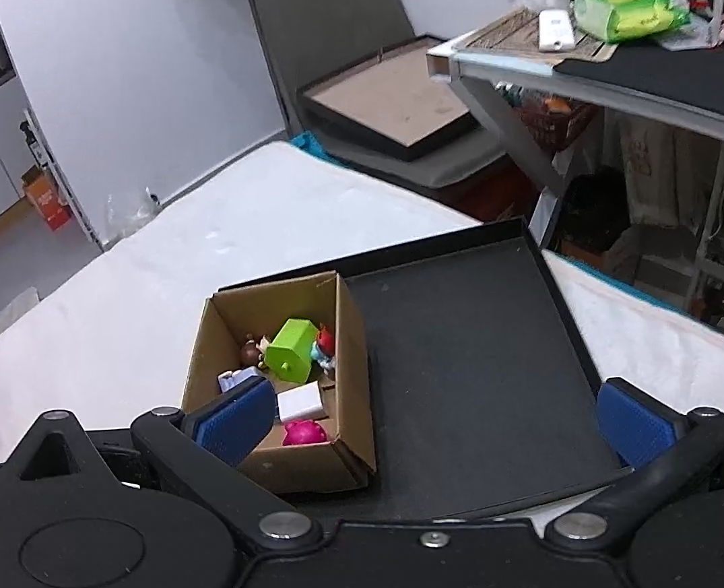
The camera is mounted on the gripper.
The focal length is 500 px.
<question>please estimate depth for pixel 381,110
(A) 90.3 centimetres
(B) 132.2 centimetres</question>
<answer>A</answer>
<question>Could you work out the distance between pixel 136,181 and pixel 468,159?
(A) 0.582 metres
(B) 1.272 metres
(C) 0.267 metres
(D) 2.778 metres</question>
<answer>B</answer>
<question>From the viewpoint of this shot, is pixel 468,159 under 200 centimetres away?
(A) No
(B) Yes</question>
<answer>B</answer>
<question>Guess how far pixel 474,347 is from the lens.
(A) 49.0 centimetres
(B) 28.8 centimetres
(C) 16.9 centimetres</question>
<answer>A</answer>
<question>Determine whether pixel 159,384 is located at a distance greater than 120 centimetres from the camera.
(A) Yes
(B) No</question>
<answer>B</answer>
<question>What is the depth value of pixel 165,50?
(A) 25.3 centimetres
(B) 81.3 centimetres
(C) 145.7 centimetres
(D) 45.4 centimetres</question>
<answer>C</answer>
